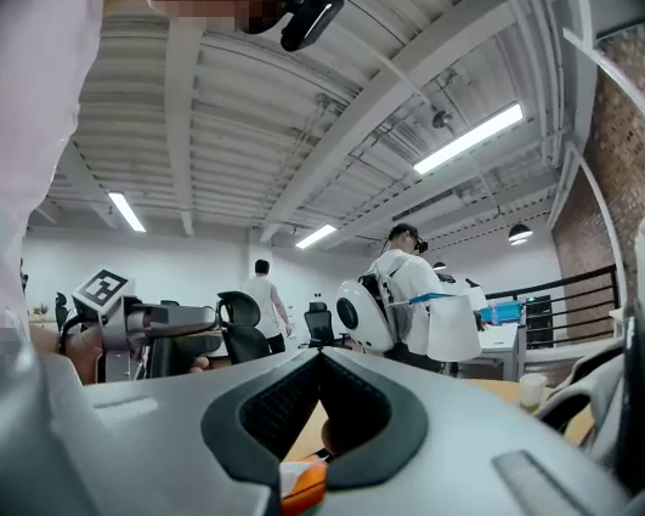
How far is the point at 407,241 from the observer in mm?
1230

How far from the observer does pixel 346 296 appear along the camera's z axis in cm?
119.2

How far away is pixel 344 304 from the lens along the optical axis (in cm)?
121.8

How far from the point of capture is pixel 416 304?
933 mm

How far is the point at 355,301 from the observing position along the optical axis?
44.71 inches

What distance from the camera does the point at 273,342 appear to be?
6.770 ft

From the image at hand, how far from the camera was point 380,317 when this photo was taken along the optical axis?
99.1cm

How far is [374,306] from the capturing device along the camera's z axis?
1.030m

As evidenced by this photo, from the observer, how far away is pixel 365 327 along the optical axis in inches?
42.75
